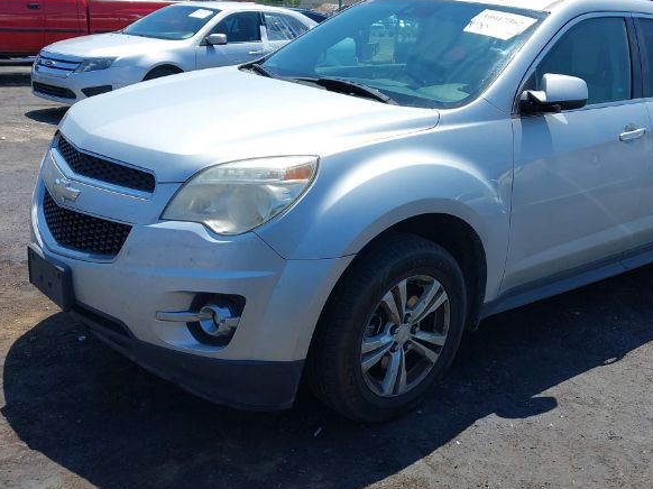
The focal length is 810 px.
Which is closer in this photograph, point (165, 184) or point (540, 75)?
point (165, 184)

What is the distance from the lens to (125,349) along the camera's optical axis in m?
3.15

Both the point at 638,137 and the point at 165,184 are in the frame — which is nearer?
the point at 165,184

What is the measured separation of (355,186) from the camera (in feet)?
10.0

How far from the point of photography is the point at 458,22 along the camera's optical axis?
4071 mm

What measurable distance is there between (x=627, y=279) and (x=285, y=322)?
342 cm

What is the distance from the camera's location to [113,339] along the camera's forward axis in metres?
3.17

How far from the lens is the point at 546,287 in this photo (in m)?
4.13

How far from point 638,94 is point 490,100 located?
131 centimetres

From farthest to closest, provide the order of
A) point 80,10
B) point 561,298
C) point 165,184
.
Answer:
point 80,10 → point 561,298 → point 165,184

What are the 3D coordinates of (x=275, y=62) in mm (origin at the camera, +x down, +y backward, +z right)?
(-1019, -4498, -284)

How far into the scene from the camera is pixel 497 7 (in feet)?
13.5

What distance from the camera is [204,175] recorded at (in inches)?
118

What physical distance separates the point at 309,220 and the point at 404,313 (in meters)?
0.67

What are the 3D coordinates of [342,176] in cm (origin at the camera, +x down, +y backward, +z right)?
(-26, -306, 6)

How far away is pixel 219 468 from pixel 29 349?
1.37 m

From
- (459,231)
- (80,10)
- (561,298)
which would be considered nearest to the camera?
(459,231)

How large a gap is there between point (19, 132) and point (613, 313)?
7.05 m

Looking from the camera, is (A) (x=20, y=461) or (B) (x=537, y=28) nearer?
(A) (x=20, y=461)

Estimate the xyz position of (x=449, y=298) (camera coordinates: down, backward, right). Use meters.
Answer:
(0.24, -3.50, 0.54)

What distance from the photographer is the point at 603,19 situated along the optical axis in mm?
4254

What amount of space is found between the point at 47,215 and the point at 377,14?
215 cm

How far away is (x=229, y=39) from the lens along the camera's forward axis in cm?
1088
